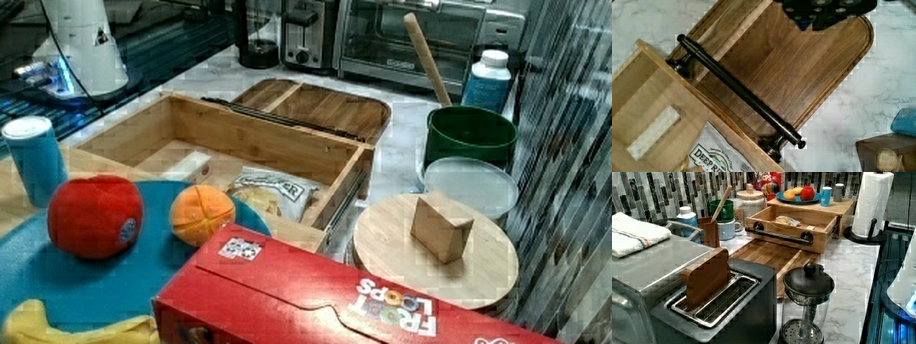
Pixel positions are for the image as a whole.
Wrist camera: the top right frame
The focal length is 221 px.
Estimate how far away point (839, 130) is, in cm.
46.1
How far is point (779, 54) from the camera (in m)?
0.47
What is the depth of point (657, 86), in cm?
46.1
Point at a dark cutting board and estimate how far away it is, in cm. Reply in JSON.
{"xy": [791, 61], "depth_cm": 46.4}
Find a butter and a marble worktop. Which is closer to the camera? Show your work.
Butter: at (654, 131), depth: about 42.2 cm
Marble worktop: at (876, 82), depth: about 46.5 cm
Compare the depths: 42.2 < 46.5
Closer: butter
